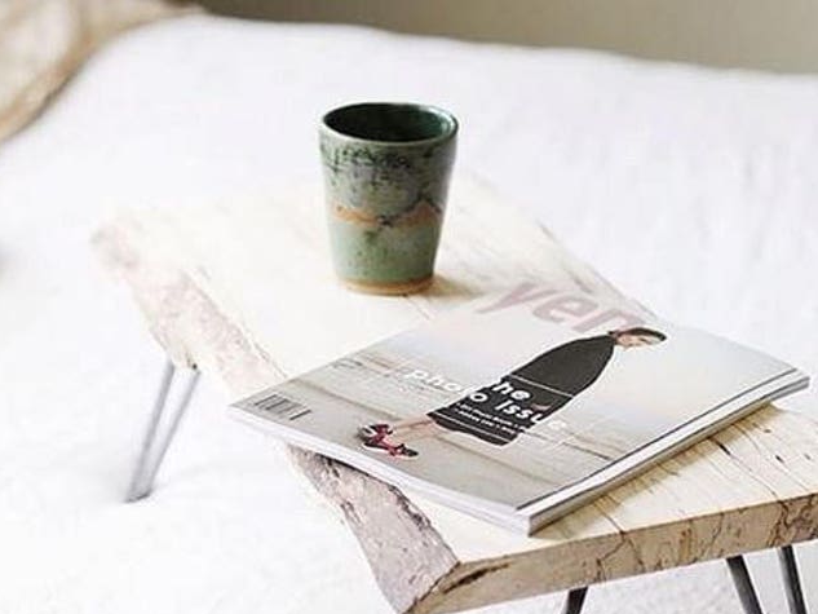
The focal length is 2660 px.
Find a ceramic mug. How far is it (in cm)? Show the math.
Location: (387, 191)
Opposite edges: (383, 292), (389, 104)
Apparent span = √((389 − 383)² + (292 − 104)²) = 188 px
Physical span ≈ 10.5 cm
Distance from the camera = focal length × physical span / apparent span = 2660 × 10.5 / 188 = 148.6 cm
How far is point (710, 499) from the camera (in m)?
1.25
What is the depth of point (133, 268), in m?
1.54
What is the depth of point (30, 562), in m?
1.51
